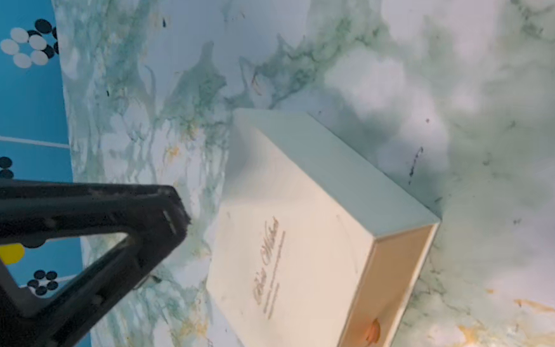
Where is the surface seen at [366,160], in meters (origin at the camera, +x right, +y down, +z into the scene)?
(0.038, -0.005, 0.178)

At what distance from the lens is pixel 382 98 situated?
169mm

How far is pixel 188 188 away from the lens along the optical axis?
0.33 metres

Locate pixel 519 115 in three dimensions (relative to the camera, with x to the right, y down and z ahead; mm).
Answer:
(75, -17, 121)

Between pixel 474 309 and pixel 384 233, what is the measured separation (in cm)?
4.4

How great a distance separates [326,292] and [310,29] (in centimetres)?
11.6

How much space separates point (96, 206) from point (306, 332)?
8.0cm

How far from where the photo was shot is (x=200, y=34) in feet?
0.98

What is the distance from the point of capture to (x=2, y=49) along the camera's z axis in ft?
2.14

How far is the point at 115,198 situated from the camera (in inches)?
6.12

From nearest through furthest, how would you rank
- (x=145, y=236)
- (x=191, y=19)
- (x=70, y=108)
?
(x=145, y=236) → (x=191, y=19) → (x=70, y=108)

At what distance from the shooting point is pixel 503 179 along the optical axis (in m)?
0.12

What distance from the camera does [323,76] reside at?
0.20 meters

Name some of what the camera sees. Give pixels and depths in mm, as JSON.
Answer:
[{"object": "cream drawer-style jewelry box", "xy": [303, 254], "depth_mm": 159}]

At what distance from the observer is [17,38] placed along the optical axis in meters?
0.66

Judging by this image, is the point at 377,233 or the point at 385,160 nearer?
the point at 377,233

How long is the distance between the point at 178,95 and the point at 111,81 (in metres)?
0.14

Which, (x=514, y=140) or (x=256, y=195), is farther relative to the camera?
(x=256, y=195)
